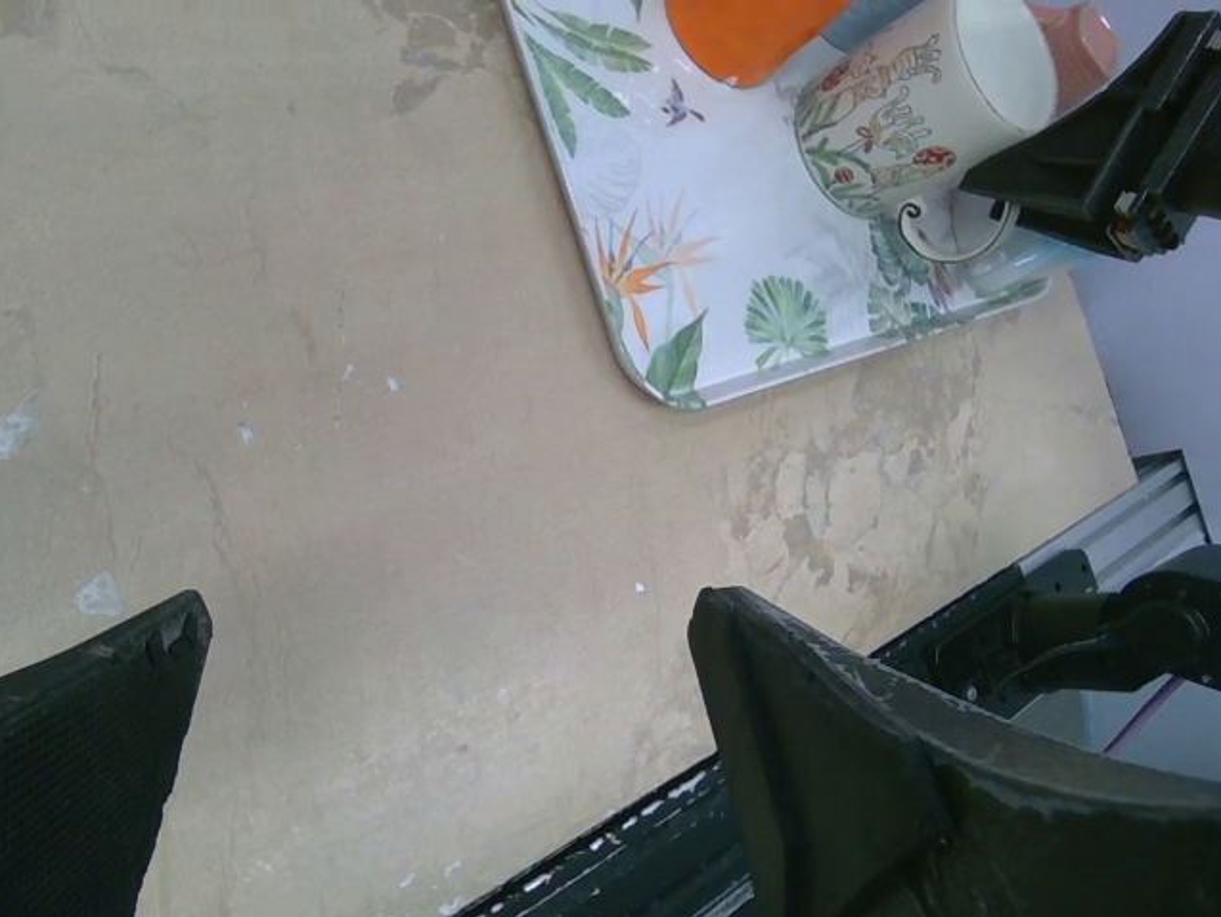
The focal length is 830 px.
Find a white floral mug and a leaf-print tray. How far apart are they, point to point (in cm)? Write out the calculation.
White floral mug: pixel (934, 96), depth ≈ 46.7 cm
Leaf-print tray: pixel (758, 288), depth ≈ 49.7 cm
Difference in the image plane ≈ 13.9 cm
Depth difference = 49.7 − 46.7 = 3.0 cm
Total distance = √(difference in the image plane² + depth difference²) = √(13.9² + 3.0²) = 14.2 cm
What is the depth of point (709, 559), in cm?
45.4
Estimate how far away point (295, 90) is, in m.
0.38
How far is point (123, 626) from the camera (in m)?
0.12
